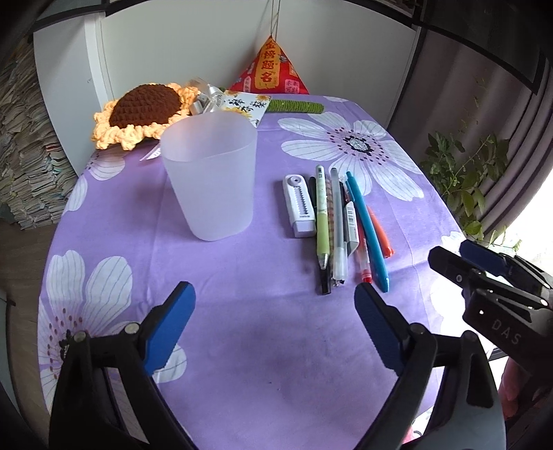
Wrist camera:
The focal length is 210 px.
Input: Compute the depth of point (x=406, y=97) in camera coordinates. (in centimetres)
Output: Its depth is about 66.1 centimetres.
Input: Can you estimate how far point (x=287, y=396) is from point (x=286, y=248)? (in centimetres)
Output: roughly 13.1 centimetres
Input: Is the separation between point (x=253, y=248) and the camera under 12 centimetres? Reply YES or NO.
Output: NO
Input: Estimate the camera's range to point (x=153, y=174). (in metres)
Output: Point (x=153, y=174) sits about 0.239 metres away.
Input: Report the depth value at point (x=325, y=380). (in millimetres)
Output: It's roughly 130 millimetres from the lens.
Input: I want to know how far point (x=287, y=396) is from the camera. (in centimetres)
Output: Roughly 12.1 centimetres.
